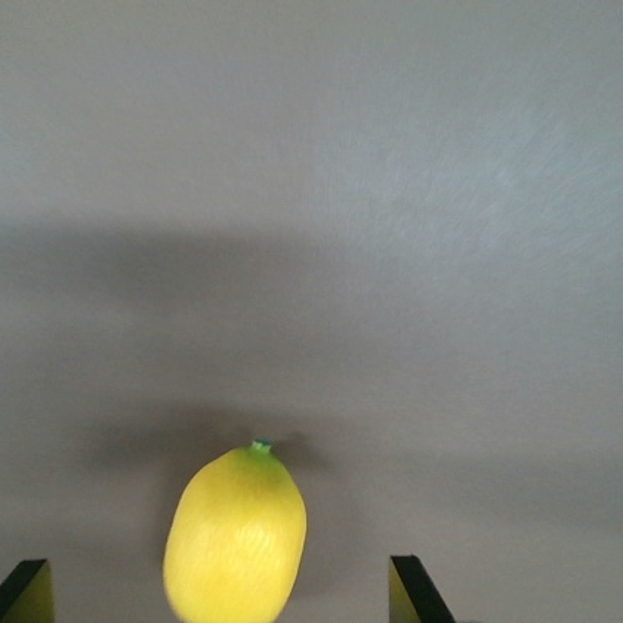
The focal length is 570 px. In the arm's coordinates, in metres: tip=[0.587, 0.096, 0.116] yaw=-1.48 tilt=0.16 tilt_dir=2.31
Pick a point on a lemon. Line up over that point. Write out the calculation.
Lemon: at (237, 529)
Going straight down, the gripper lands at: (265, 429)
Offset right in the picture ≈ -0.005 m
Offset up in the picture ≈ -0.026 m
Picture right, in the arm's axes = (cos(yaw), sin(yaw)) = (cos(-1.48), sin(-1.48)) = (0.091, -0.996)
Picture up, in the arm's axes = (-sin(yaw), cos(yaw)) = (0.996, 0.091)
Move = offset right × picture right + offset up × picture up = -0.005 × (0.091, -0.996) + (-0.026) × (0.996, 0.091) = (-0.026, 0.003) m
Goal = tip + move = (0.587, 0.096) + (-0.026, 0.003) = (0.561, 0.099) m
Length of the move = √((-0.026)² + 0.003²) = 0.026 m
Lined up before the move (within 0.02 m)? 0.026 ≥ 0.02, so no
